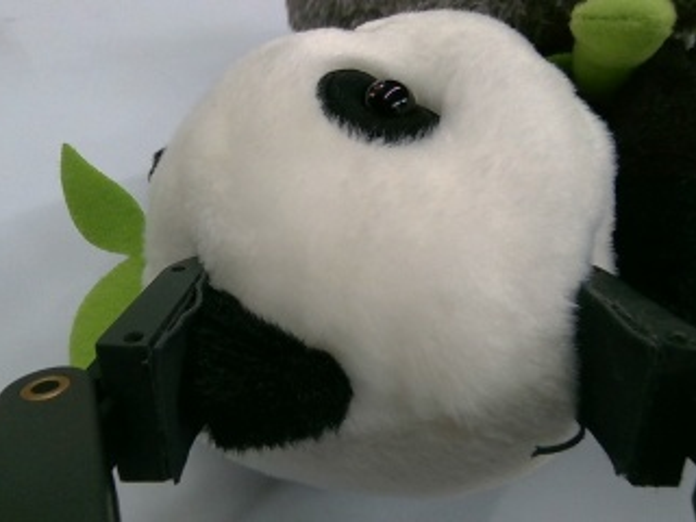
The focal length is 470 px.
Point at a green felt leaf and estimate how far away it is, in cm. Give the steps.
Location: (105, 212)
Endpoints: (79, 228), (115, 184)
Size in pixels = √((115 - 79)² + (228 - 184)²) = 57 px
True size ≈ 2.3 cm
Distance from the camera = focal length × true size / size in pixels = 470 × 2.3 / 57 = 19.0 cm
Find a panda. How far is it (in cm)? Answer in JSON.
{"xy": [383, 190], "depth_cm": 8.6}
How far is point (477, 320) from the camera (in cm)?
7.1
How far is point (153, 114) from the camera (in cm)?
22.7
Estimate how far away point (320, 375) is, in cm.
7.7
